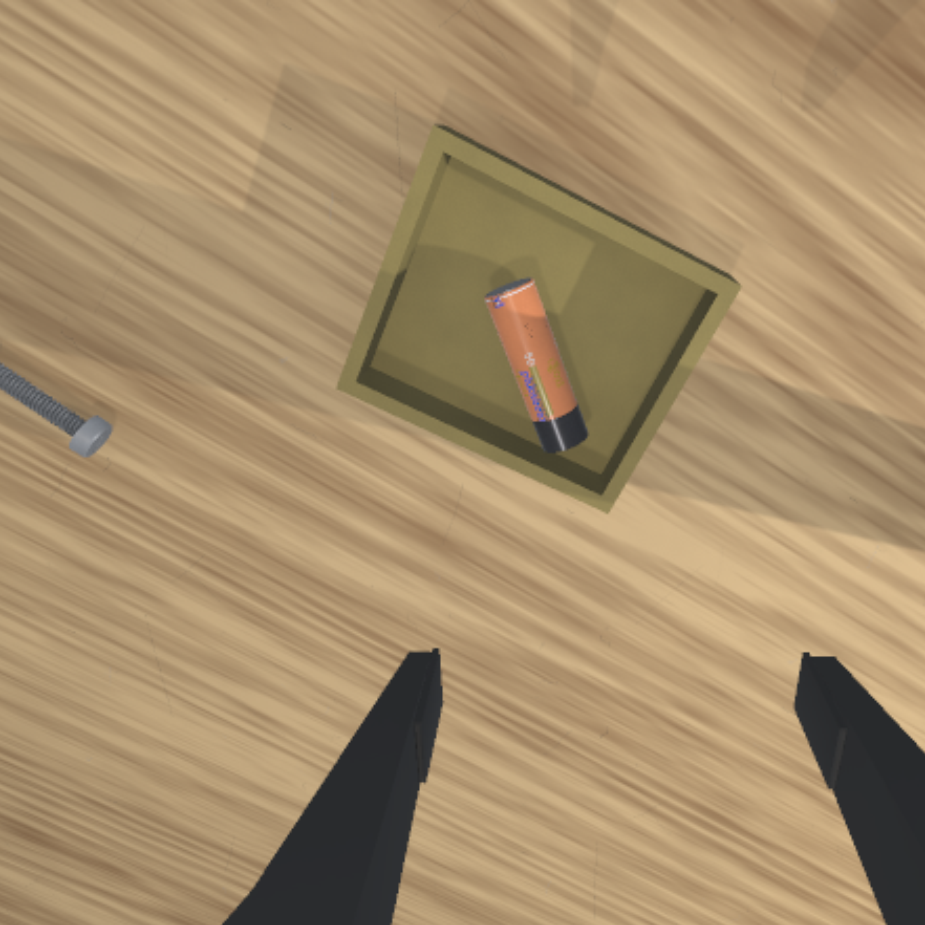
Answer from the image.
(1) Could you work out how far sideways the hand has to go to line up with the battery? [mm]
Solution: 20 mm left
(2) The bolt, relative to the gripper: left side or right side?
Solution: left
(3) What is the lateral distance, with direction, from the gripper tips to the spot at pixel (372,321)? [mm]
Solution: 85 mm left
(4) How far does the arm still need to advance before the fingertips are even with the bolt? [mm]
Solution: 207 mm
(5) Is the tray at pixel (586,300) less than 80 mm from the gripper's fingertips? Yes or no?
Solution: no
